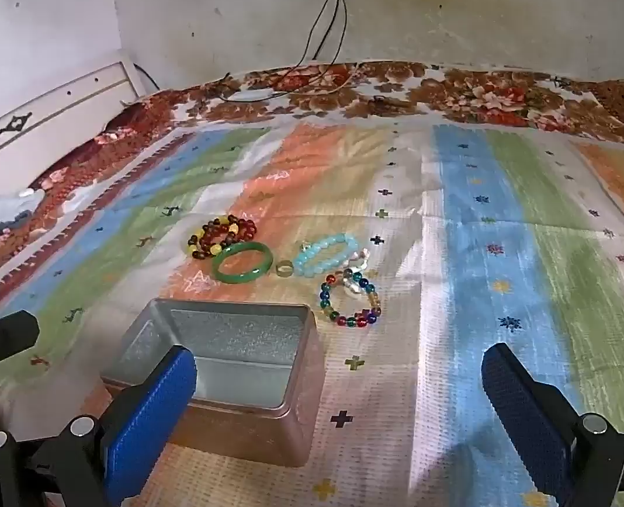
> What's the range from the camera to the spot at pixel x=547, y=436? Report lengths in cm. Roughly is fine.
6 cm.
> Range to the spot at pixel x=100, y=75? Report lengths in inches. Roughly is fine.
42 in.
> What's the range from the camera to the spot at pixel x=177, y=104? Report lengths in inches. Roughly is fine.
44 in.
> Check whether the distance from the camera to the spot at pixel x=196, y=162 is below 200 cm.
Yes.
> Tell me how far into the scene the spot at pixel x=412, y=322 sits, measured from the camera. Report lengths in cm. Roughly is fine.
31 cm.
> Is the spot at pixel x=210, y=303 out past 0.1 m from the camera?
Yes.
